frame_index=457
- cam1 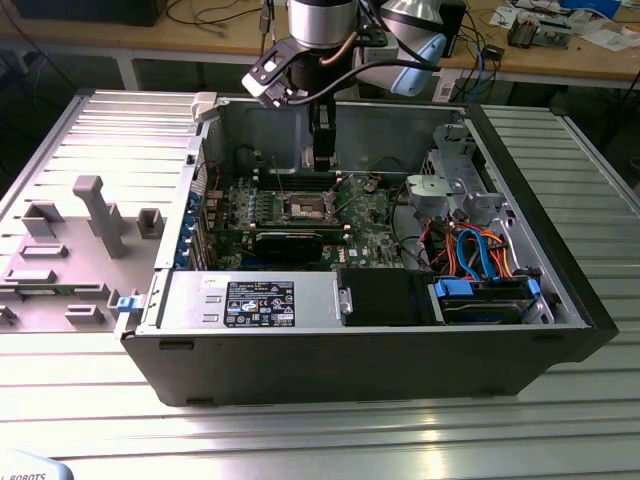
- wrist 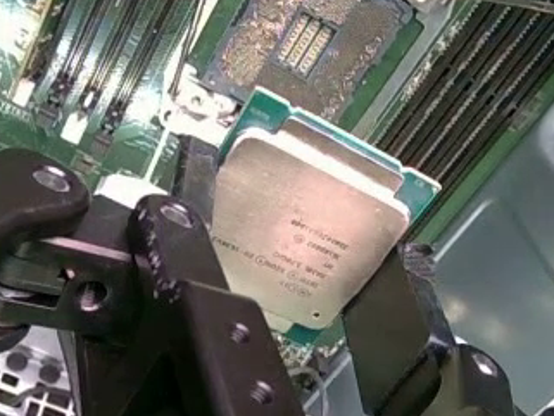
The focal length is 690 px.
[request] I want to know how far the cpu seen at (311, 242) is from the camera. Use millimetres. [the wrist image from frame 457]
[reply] 149 millimeters
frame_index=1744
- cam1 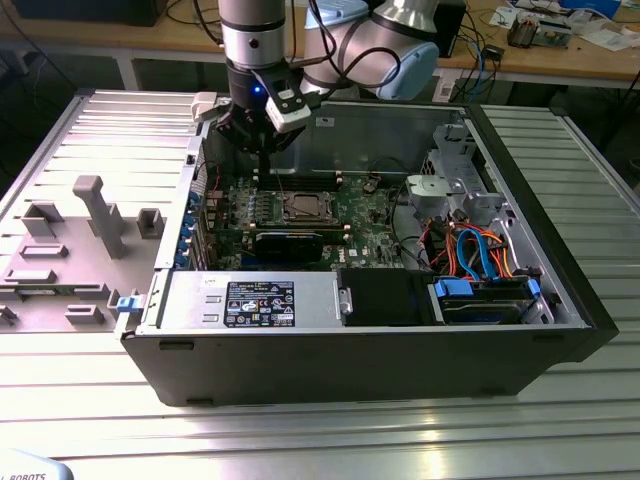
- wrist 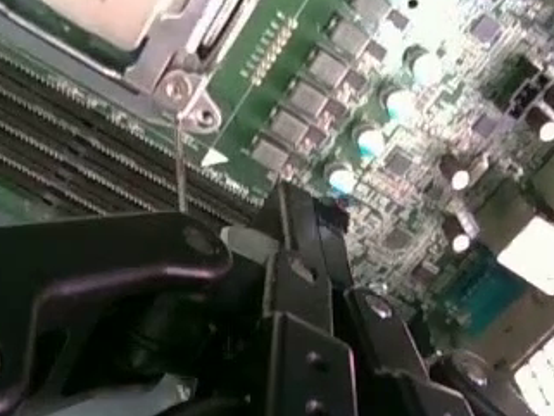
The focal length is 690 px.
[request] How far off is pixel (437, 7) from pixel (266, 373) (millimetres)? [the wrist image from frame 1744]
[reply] 144 millimeters
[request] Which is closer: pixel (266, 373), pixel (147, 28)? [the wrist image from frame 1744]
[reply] pixel (266, 373)
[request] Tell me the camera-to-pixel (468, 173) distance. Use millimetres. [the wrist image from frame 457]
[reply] 267 millimeters
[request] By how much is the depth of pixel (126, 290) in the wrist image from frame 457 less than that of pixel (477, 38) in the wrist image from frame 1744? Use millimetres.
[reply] 95 millimeters
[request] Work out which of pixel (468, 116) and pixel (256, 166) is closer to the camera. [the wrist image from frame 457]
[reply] pixel (256, 166)
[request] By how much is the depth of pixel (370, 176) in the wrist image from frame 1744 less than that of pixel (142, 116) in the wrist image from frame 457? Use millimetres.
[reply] 33 millimeters
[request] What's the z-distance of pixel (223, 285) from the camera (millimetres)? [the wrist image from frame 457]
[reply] 99 millimeters
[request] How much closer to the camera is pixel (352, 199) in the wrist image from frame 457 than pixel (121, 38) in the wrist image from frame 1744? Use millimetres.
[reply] 49 millimeters
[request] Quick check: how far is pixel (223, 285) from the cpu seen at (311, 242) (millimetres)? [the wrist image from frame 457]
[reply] 53 millimeters
